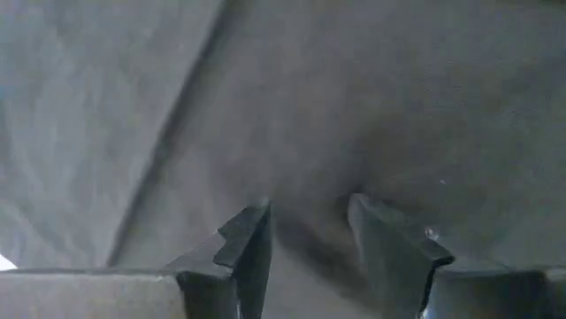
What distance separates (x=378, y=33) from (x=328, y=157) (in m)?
0.05

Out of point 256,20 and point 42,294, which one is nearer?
point 42,294

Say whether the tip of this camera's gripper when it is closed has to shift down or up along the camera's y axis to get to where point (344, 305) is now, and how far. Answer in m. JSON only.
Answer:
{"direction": "down", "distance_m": 0.040}

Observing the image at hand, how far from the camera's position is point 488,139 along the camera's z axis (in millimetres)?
93

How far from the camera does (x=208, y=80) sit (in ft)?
0.38

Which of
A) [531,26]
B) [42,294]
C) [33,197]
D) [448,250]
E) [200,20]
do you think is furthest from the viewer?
[33,197]

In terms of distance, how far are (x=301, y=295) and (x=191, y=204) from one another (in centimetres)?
6.3

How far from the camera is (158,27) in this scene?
0.12 meters

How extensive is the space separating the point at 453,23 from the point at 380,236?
70 mm

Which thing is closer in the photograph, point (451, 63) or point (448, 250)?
point (448, 250)

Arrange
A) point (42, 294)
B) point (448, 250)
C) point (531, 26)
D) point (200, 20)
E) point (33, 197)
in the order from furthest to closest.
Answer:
point (33, 197), point (200, 20), point (531, 26), point (448, 250), point (42, 294)

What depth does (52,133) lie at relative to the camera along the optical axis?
0.14m

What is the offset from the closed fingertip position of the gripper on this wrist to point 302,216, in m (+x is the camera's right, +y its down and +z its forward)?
(-0.003, 0.003, 0.006)

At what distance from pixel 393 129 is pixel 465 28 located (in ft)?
0.12

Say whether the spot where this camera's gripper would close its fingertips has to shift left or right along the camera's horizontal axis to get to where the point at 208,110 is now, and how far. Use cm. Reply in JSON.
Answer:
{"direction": "left", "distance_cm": 4.2}

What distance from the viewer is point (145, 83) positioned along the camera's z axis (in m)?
0.12

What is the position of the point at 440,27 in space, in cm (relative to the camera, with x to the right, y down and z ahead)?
(5.0, -4.3, 9.1)

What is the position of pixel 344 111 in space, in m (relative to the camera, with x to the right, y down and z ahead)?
(0.021, -0.019, 0.104)

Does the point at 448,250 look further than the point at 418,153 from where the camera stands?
No

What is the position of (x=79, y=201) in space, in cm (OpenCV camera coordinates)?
(-10.8, 2.0, 14.9)

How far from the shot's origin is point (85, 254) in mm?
154

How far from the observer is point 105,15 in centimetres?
12.4

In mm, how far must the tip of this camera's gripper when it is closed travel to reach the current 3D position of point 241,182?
32

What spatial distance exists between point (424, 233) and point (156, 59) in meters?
0.12

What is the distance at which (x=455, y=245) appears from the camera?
0.07 m

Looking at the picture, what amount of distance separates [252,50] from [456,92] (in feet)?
0.24

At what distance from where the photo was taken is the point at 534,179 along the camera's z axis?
0.09 meters
